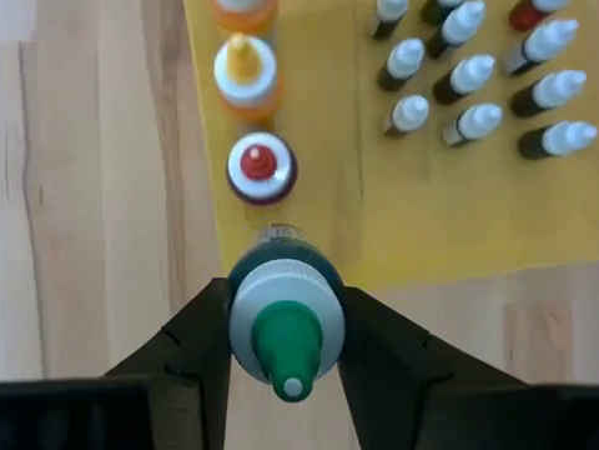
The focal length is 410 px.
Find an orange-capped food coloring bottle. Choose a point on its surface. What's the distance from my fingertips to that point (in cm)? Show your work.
Where the fingertips would meet: at (288, 300), depth ≈ 11.0 cm
Orange-capped food coloring bottle: at (245, 63), depth ≈ 16.9 cm
Forward = object depth − fingertip depth = 16.9 − 11.0 = 5.9 cm
Right of the fingertips ≈ -1.2 cm
Down from the fingertips ≈ -8.8 cm
Straight-line distance = √(forward² + right² + down²) = √(5.9² + (-1.2)² + (-8.8)²) = 10.7 cm
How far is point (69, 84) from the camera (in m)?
0.278
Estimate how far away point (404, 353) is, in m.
0.068
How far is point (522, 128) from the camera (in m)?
0.257
